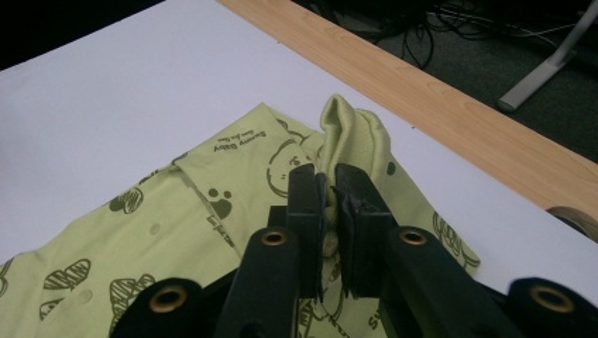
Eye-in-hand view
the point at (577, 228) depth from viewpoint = 0.25 m
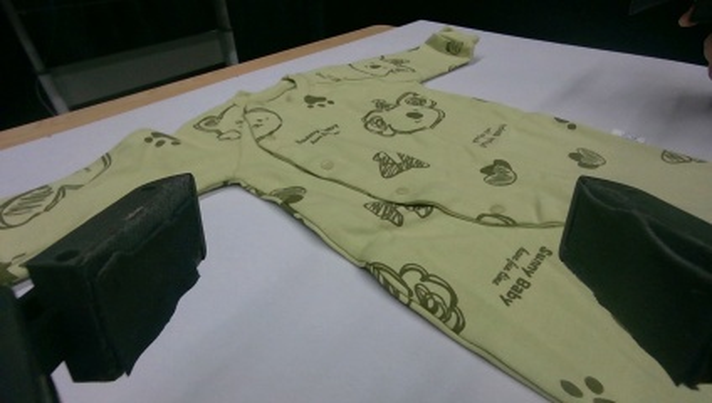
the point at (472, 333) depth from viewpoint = 0.17 m
